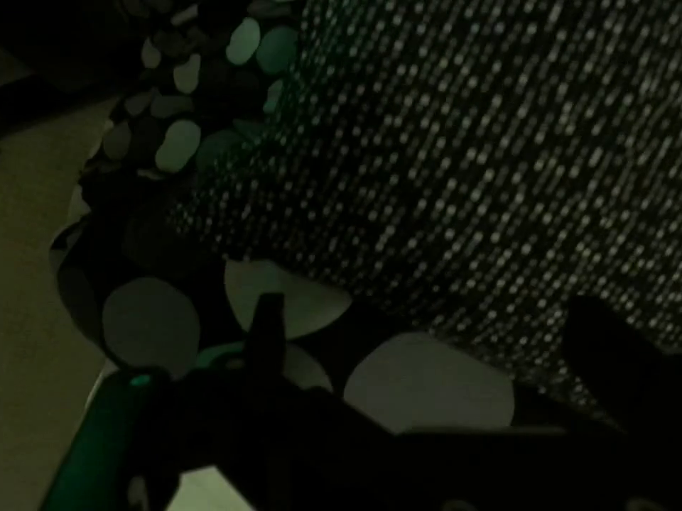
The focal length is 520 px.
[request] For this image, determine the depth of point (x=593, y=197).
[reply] Somewhere near 0.290 m.
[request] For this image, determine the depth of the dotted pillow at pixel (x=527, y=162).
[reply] Somewhere near 0.285 m.
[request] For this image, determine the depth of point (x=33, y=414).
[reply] Somewhere near 1.151 m.
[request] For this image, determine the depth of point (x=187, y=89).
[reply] Somewhere near 0.526 m.
